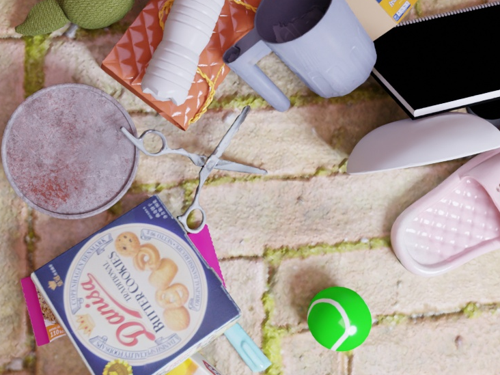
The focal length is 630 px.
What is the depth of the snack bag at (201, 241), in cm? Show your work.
Edge pixels: (27, 313), (217, 258)
True size across the view ≈ 20.0 cm
Size in the image = √((217 - 27)² + (313 - 258)²) = 198 px
Depth = focal length × true size / size in the image = 630 × 20.0 / 198 = 63.6 cm
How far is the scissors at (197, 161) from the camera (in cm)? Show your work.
Edge pixels: (123, 126), (191, 233)
True size across the view ≈ 12.7 cm
Size in the image = √((191 - 123)² + (233 - 126)²) = 127 px
Depth = focal length × true size / size in the image = 630 × 12.7 / 127 = 63.0 cm
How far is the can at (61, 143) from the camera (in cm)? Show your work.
Edge pixels: (1, 152), (139, 152)
True size across the view ≈ 13.6 cm
Size in the image = 139 - 1 = 138 px
Depth = focal length × true size / size in the image = 630 × 13.6 / 138 = 62.1 cm
